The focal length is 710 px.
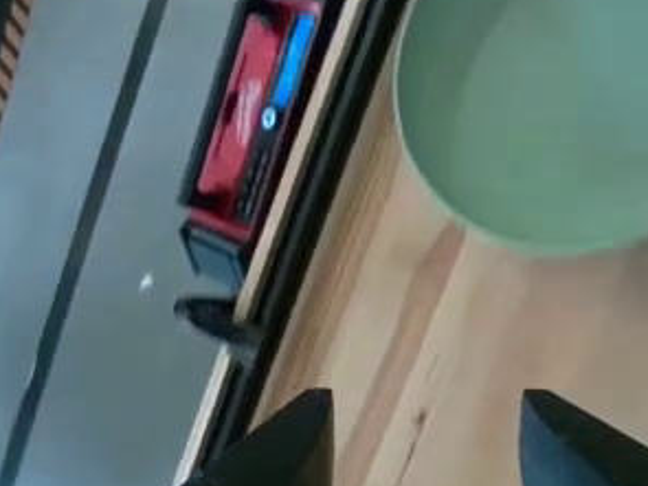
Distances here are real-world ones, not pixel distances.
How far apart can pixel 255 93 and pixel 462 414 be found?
82.3 cm

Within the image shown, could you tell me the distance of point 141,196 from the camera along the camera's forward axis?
188.5 centimetres

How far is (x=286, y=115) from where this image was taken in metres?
1.10

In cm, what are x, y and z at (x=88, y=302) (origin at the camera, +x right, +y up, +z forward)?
(-63.1, -16.4, 195.9)

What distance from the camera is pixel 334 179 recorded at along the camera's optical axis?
46.3 cm

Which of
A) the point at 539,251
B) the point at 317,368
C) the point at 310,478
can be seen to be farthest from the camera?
the point at 317,368

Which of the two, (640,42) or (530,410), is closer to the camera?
(530,410)

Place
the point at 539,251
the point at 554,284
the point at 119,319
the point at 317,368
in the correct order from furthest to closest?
1. the point at 119,319
2. the point at 317,368
3. the point at 554,284
4. the point at 539,251

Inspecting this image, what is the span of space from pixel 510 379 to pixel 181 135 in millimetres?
1548

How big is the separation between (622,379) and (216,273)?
88.8 cm

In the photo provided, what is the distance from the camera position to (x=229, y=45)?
43.79 inches

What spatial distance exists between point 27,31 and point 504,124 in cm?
219.6

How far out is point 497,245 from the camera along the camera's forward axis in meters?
0.40

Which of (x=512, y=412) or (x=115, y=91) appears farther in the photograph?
(x=115, y=91)

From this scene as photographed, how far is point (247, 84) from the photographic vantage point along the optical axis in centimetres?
113.8

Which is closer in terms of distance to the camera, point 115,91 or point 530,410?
point 530,410

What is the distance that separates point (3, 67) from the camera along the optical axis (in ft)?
7.64

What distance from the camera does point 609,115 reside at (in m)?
0.37

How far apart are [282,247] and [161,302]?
138.9 cm

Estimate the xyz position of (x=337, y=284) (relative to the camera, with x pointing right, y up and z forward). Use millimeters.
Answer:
(9, -27, 456)

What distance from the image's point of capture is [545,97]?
0.39 m

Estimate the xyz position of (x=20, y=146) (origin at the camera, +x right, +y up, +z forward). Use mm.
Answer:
(-909, 286, 2231)

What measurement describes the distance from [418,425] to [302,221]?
0.15 m
